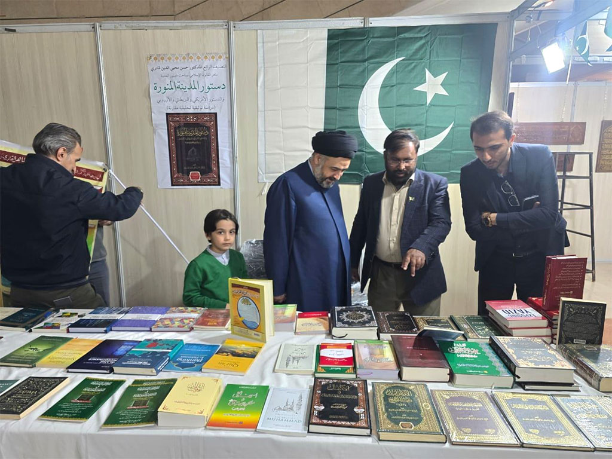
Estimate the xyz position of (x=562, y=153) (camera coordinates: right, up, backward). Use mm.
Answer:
(1608, 474, -2344)

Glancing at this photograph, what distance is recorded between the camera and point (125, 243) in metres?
3.26

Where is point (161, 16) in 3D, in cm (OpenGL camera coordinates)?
(-152, 223, -392)

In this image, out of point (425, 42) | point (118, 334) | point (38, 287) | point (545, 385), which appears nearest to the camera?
point (545, 385)

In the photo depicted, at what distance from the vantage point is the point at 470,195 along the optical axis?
7.91 ft

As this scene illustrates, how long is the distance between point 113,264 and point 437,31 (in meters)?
3.25

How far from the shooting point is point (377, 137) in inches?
117

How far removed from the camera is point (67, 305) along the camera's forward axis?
1926 mm

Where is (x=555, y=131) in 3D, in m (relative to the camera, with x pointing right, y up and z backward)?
(1.58, 0.62, -2.38)

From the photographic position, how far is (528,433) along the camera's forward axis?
93 cm

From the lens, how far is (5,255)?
1.89 m

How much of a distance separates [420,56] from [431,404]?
2.61m

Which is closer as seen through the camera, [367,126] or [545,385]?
[545,385]

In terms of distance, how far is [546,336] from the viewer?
1.41 m

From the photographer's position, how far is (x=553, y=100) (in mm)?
2398

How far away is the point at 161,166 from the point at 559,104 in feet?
9.60

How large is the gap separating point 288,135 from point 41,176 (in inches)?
68.4

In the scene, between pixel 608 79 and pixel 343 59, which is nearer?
pixel 608 79

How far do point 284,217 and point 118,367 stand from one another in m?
1.04

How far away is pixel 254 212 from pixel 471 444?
2.48m

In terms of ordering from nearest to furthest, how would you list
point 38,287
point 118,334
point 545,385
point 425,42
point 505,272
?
point 545,385 → point 118,334 → point 38,287 → point 505,272 → point 425,42

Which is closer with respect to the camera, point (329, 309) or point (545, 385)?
point (545, 385)

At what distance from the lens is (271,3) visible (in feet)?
12.5
